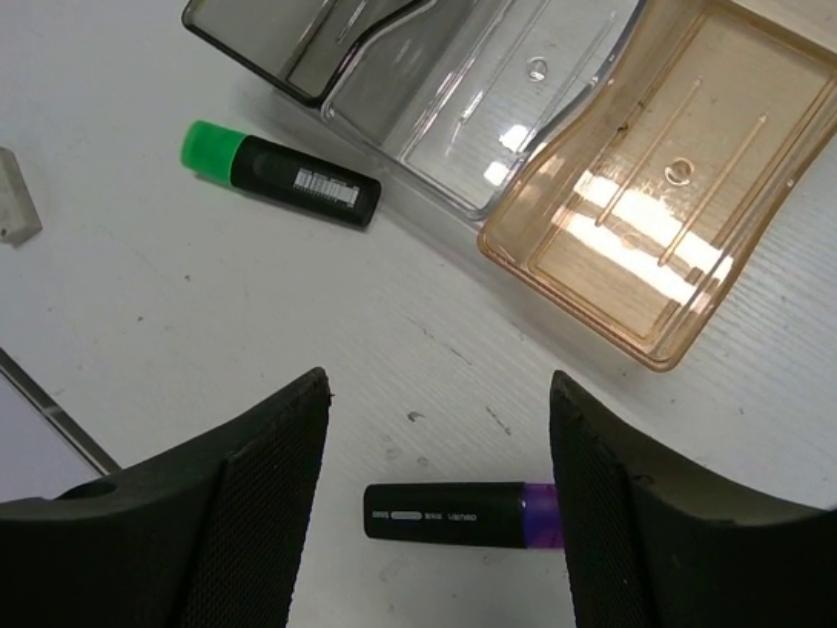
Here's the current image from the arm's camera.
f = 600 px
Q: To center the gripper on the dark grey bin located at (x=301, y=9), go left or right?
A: Left, I think.
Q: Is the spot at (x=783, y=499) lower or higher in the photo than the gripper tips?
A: The spot at (x=783, y=499) is lower in the photo.
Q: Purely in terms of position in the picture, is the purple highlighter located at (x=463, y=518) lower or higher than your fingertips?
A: The purple highlighter located at (x=463, y=518) is lower in the picture.
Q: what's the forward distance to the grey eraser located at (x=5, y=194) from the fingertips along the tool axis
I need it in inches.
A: 7.1 in more.
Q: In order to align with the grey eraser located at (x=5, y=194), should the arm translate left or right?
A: left
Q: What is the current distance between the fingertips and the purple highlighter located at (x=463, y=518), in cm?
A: About 12.7 cm.
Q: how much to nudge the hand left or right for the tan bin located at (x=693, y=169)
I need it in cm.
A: It's 10.5 cm right.
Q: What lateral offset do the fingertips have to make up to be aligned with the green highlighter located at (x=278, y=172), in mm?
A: About 84 mm left, I think.
